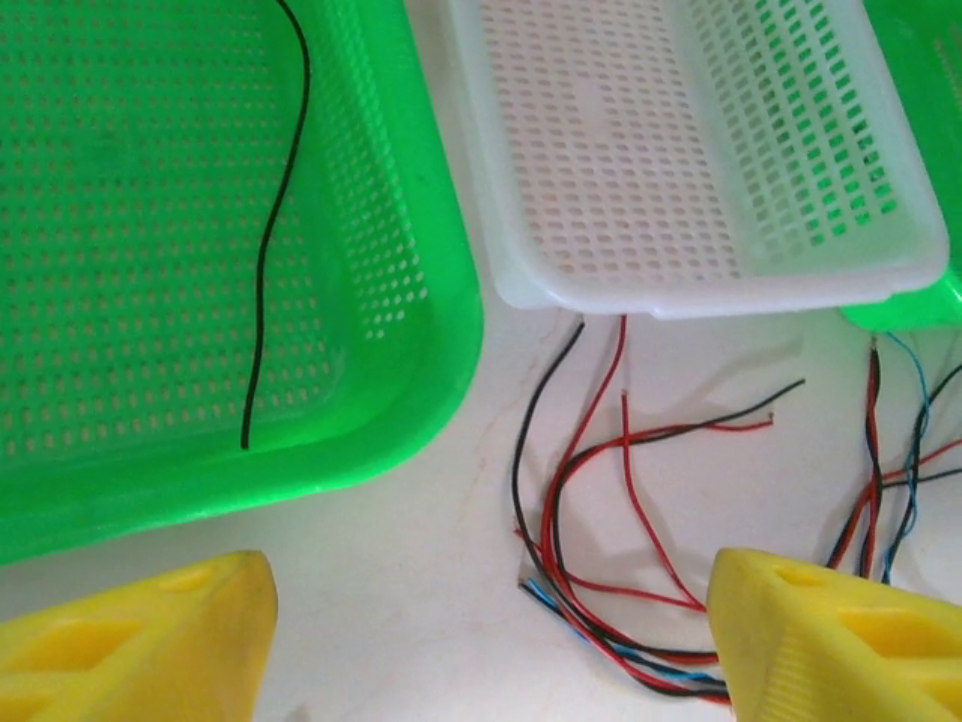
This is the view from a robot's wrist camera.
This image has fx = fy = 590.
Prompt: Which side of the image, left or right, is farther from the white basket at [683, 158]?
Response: left

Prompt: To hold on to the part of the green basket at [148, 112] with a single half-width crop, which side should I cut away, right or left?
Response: right

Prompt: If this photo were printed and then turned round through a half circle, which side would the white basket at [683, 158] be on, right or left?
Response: left

